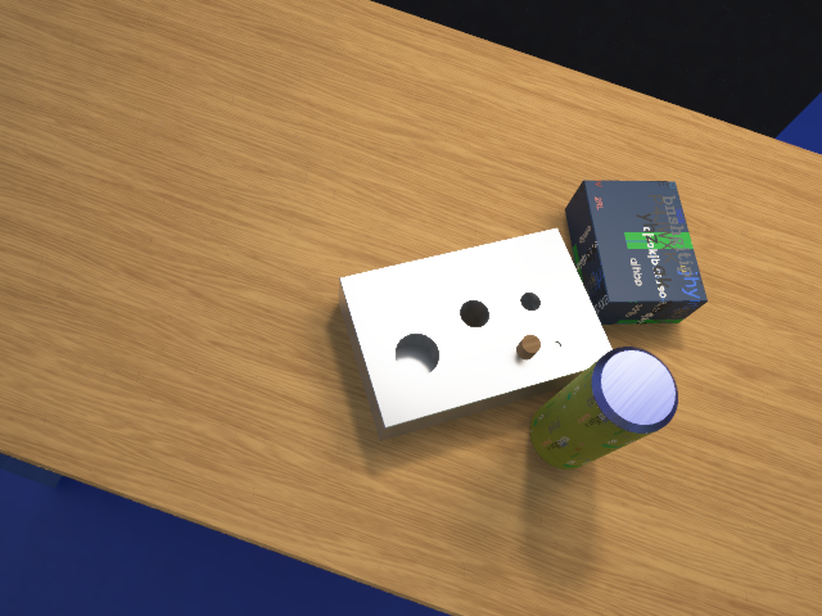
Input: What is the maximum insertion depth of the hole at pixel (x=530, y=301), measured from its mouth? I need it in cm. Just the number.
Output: 1.7
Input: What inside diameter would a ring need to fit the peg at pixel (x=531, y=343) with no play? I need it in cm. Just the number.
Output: 1.4
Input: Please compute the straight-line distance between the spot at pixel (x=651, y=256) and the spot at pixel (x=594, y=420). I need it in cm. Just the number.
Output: 19.2
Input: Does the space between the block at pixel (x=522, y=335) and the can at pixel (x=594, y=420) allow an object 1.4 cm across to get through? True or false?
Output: False.
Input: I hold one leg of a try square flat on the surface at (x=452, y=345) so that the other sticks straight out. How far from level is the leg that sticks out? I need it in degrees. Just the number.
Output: 90
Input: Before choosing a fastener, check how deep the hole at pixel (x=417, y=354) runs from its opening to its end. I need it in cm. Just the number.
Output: 2.4
